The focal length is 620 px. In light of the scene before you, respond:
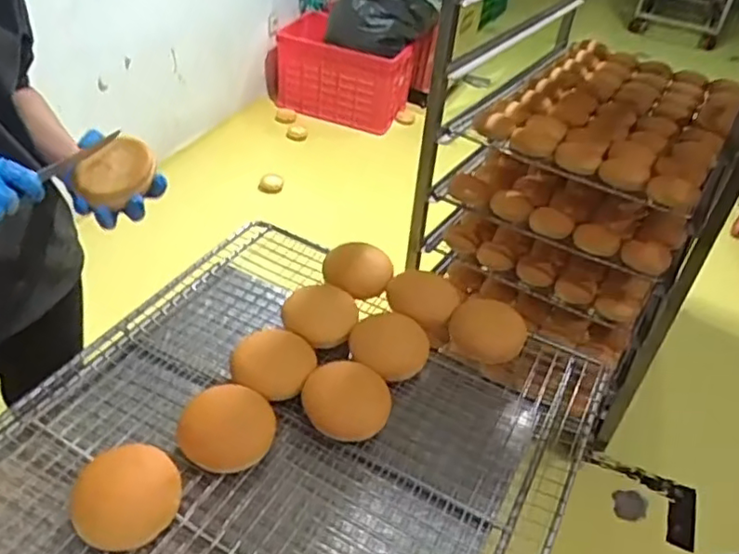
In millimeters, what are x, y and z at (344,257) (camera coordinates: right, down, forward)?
(-36, -27, 884)

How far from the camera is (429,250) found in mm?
1629

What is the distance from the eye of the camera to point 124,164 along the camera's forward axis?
723 millimetres

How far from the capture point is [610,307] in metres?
1.389

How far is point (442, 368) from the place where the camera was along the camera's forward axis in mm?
780

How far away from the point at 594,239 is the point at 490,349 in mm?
630

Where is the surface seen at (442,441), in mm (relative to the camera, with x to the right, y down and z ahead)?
(83, 187, 708)

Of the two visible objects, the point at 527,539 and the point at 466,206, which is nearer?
the point at 527,539

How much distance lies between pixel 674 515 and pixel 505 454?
1154 millimetres

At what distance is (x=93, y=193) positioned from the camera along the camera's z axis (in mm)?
720

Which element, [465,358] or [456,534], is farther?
[465,358]

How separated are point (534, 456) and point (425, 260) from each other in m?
0.968

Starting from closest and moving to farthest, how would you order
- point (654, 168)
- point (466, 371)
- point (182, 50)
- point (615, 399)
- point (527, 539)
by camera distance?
point (527, 539) < point (466, 371) < point (654, 168) < point (615, 399) < point (182, 50)

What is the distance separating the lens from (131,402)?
2.348 feet

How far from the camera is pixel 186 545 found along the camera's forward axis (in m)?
0.585

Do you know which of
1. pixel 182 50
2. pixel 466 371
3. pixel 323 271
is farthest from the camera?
pixel 182 50

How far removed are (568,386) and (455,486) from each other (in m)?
0.215

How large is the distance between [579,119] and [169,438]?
114.7cm

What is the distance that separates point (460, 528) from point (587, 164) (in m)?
0.860

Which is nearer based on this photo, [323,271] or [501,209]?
[323,271]

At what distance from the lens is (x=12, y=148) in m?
0.778

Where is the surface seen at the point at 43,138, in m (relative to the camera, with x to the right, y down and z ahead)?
(-0.452, -0.192, 0.861)

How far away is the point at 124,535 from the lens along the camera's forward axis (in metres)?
0.570
